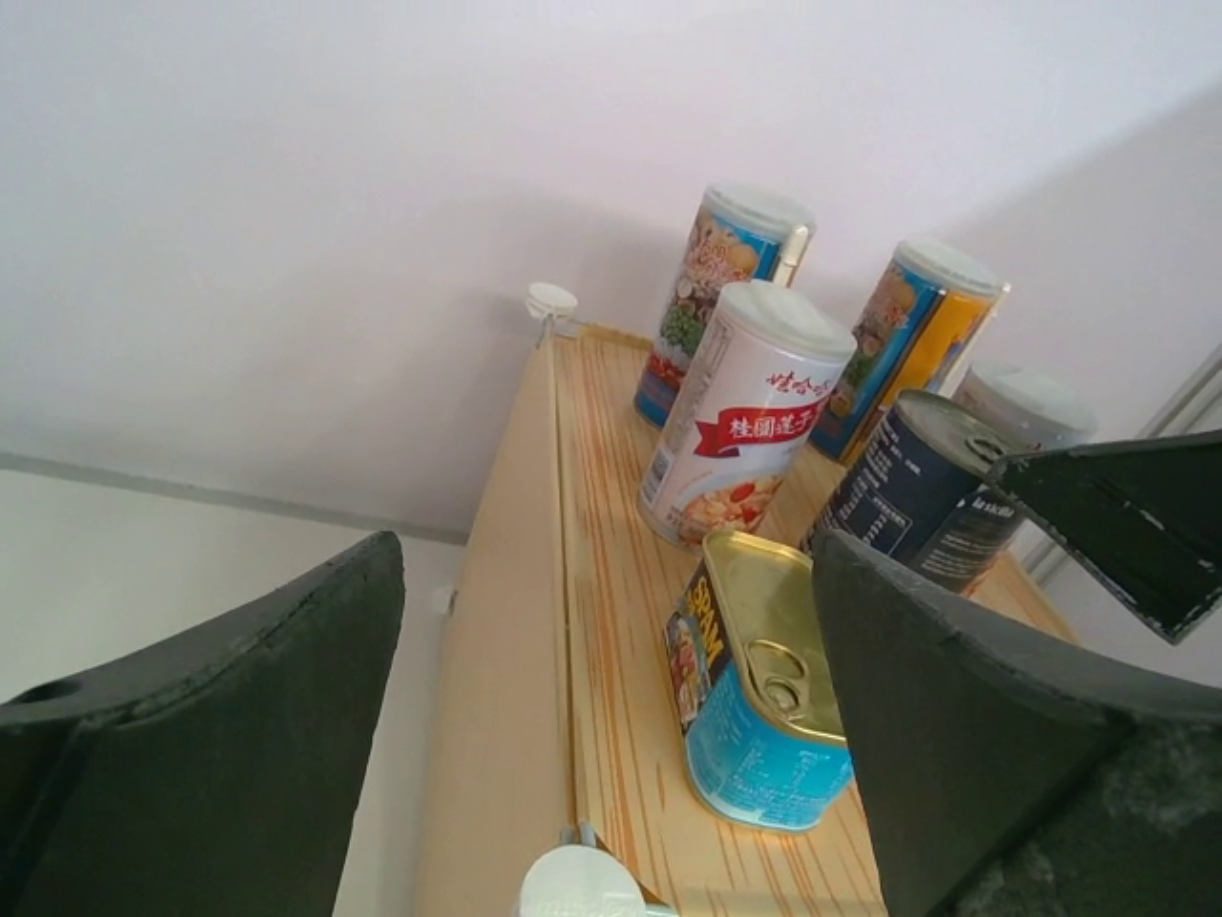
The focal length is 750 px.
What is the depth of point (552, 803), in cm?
23.1
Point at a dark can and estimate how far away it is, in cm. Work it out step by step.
Pixel: (913, 497)
Opposite edges: (856, 461), (996, 553)
Span in pixels = sqrt((996 - 856)**2 + (553 - 461)**2) = 168 px
True span ~ 6.9 cm
Depth = focal length * true span / span in pixels = 750 * 6.9 / 168 = 30.8 cm
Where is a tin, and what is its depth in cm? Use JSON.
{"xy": [770, 763], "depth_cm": 22.4}
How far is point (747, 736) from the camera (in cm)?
22.5
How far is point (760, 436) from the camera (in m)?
0.334
